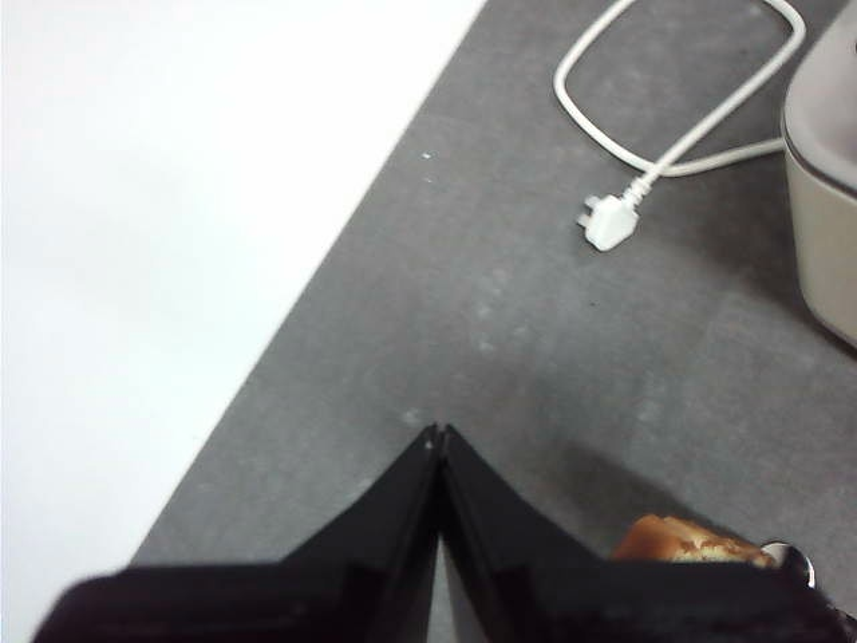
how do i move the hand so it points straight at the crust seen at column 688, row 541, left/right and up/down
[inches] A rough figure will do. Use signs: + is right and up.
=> (4, -4)
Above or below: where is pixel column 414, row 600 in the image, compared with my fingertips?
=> below
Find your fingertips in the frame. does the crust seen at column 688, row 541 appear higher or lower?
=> lower
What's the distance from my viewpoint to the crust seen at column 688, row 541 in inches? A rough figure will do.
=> 10
